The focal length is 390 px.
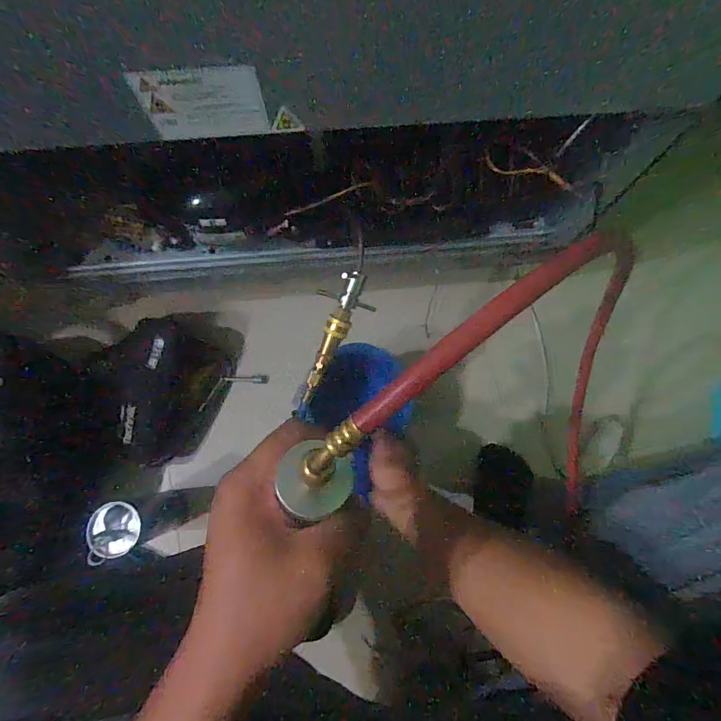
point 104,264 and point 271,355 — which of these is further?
point 271,355

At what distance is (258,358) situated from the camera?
28.17 inches

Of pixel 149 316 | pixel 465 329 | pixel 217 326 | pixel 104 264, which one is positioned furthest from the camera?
pixel 217 326

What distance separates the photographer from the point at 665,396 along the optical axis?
726mm

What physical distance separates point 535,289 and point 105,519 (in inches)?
23.21

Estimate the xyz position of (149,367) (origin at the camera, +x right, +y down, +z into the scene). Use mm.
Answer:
(-332, 10, 615)

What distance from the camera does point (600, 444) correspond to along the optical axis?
2.169 ft

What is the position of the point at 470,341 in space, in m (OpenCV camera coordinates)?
(0.043, -0.007, 0.151)

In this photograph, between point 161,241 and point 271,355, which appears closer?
point 161,241

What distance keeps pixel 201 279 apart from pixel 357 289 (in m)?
0.340

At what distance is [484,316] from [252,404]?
0.632 metres

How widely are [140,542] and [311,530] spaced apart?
423 millimetres

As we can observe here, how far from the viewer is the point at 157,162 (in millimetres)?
491

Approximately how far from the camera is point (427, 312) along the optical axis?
715mm

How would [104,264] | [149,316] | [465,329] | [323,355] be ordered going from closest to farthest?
[465,329] → [323,355] → [104,264] → [149,316]

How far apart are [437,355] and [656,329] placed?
2.539 feet

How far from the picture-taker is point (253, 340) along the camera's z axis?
70.6 cm

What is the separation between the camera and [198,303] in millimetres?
643

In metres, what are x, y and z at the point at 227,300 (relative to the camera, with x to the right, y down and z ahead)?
(-0.227, -0.102, 0.666)

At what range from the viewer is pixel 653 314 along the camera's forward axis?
72.0cm

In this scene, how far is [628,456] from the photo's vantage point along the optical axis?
644 mm

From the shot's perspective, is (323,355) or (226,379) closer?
(323,355)

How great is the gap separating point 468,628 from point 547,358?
19.04 inches
